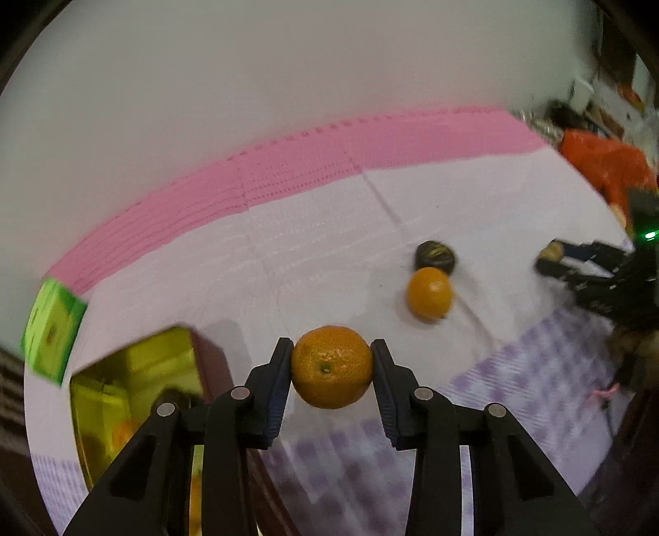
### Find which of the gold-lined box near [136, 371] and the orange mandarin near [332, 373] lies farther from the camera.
gold-lined box

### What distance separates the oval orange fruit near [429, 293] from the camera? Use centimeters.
19

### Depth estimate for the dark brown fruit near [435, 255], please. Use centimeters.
22

